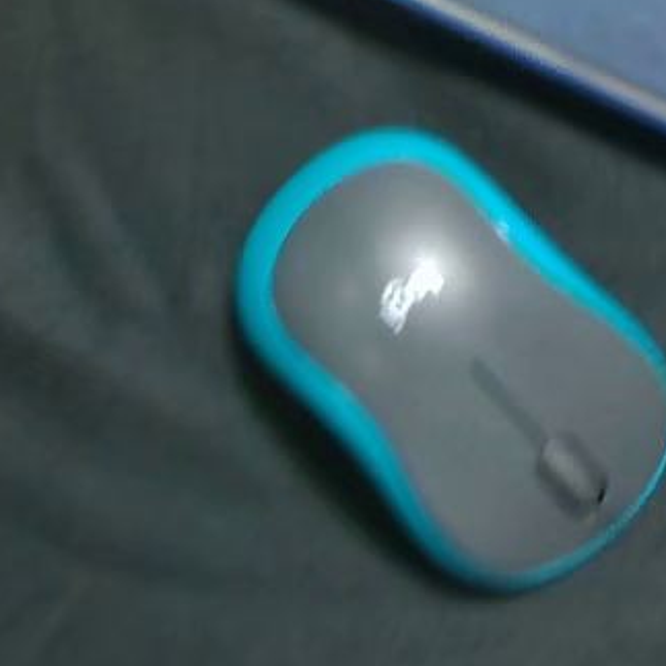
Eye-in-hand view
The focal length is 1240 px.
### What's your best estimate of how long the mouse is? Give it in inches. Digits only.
3.7

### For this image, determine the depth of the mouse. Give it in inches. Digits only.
9.3

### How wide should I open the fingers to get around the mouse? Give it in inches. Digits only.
2.2

